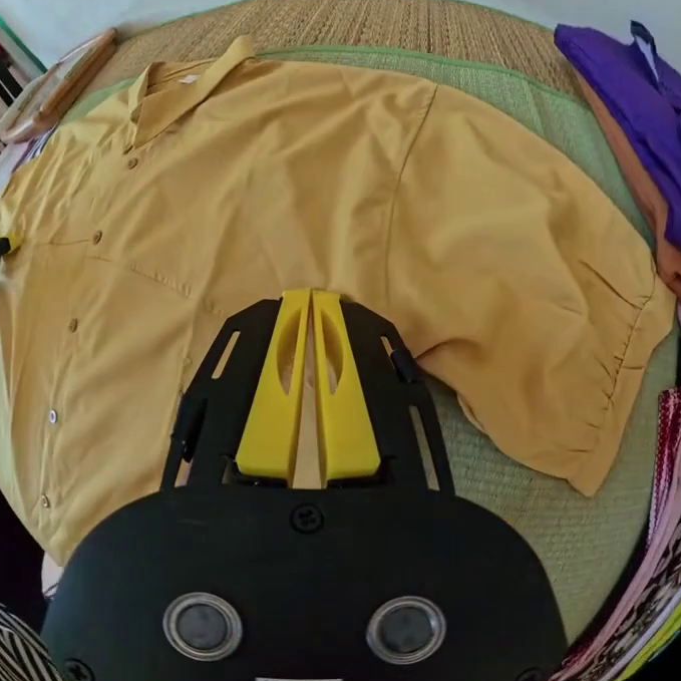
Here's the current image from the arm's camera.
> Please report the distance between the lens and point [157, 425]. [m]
Approximately 0.190 m.
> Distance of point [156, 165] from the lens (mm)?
I'd say 224 mm.
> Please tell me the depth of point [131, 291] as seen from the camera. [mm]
207 mm, roughly.
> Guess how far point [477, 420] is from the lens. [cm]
It's about 17.7 cm away.
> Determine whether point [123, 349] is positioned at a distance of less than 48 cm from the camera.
yep
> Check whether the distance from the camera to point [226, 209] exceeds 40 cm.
nope
